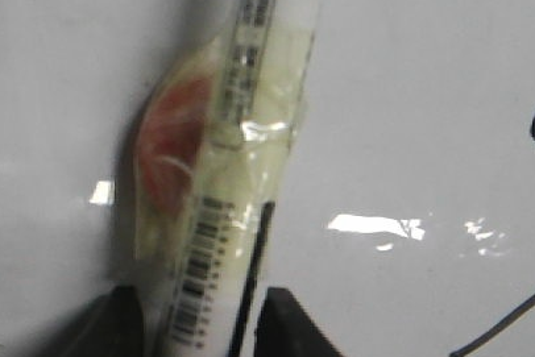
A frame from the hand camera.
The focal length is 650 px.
on the wrist cam picture how far up or down is the marker from where the fingers aim
Report lengths in inches.
2 inches up
